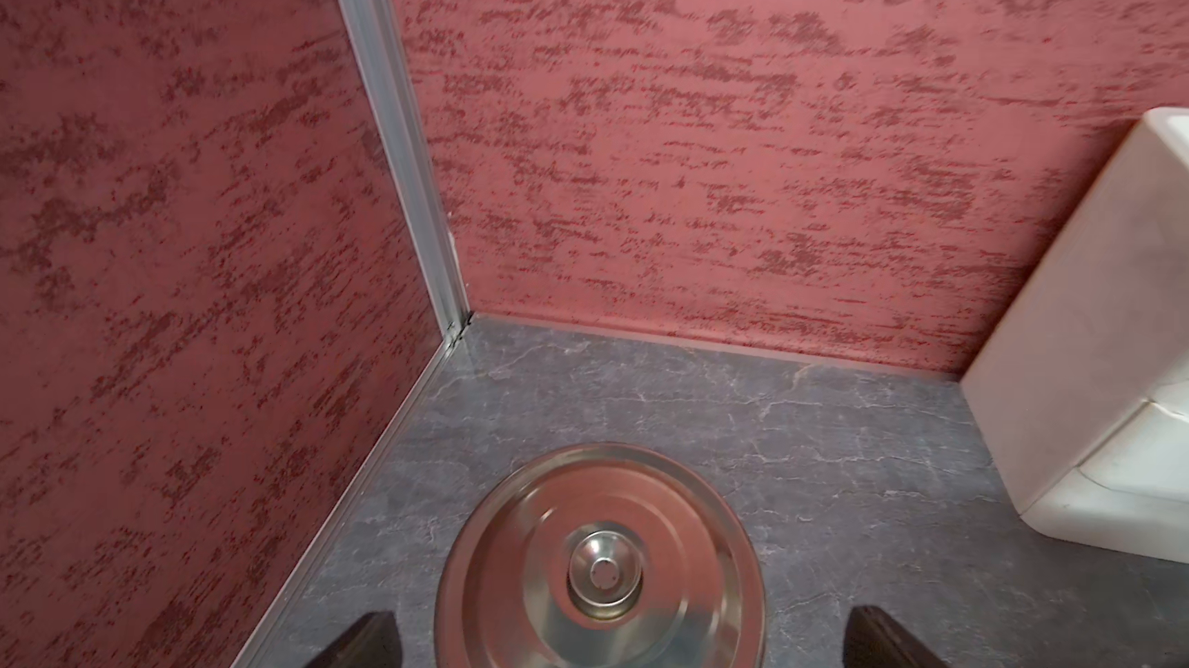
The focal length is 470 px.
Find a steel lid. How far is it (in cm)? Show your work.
Position in the image: (601, 610)
Opposite edges: (435, 613), (764, 613)
Size in pixels = 764 - 435 = 329 px
Real size ≈ 26.1 cm
Distance from the camera = focal length × real size / size in pixels = 470 × 26.1 / 329 = 37.3 cm
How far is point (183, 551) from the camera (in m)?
0.34
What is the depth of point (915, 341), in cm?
57.0
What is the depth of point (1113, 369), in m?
0.36
